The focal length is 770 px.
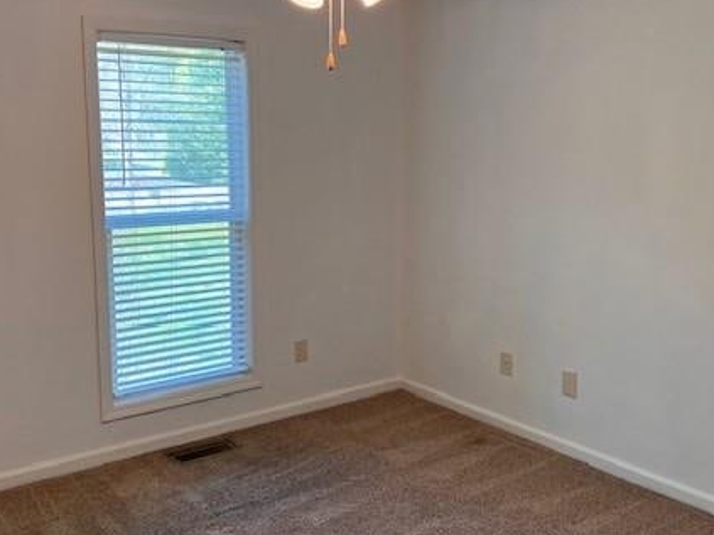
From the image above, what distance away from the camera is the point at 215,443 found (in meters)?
3.64

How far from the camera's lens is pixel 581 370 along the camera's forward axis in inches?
135

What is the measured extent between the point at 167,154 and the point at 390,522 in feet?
6.00

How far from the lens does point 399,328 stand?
14.4ft

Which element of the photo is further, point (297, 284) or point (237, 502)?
point (297, 284)

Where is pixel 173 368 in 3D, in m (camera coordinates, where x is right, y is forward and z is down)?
(-0.86, 3.60, 0.48)

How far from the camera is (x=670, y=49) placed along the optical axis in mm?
2955

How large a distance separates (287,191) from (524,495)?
1.79m

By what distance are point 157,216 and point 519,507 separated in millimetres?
1957

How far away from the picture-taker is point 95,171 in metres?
3.22

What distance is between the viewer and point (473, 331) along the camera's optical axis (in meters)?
3.94

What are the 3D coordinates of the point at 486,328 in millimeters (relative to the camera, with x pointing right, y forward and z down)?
(649, 3863, 304)

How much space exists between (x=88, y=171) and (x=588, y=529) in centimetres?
244

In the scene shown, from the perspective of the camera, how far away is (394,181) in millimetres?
4222

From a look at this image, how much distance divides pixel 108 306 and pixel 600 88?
2291mm

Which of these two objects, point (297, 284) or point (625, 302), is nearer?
point (625, 302)

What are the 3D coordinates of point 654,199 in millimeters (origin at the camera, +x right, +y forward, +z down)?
(1182, 3080, -269)

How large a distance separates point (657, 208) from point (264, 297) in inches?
72.8

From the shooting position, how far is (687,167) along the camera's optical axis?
2.95 metres

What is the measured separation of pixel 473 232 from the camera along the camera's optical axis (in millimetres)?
3861
